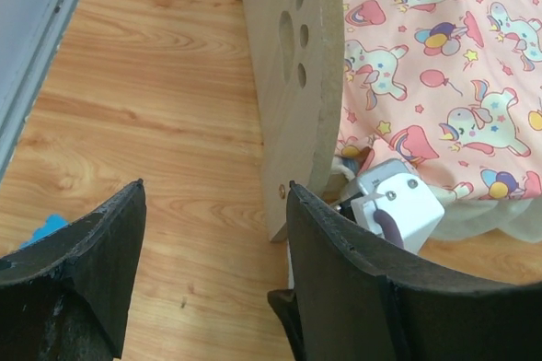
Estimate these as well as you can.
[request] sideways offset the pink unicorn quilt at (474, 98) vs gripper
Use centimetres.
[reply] 18.3 centimetres right
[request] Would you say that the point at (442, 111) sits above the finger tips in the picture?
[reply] yes
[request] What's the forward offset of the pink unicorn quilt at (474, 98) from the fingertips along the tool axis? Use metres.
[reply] approximately 0.123 metres
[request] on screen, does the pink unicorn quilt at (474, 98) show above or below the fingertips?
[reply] above
